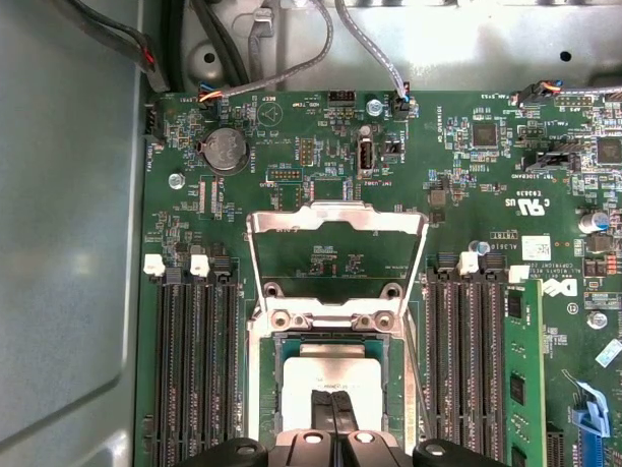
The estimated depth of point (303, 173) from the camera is 0.19 m.
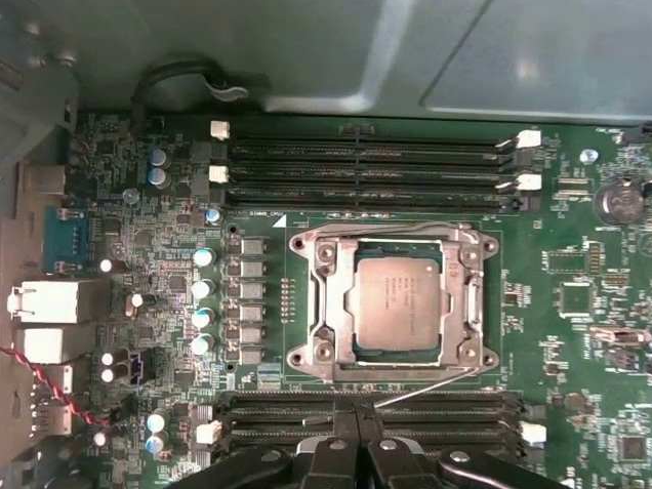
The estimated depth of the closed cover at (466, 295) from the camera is 0.19 m.
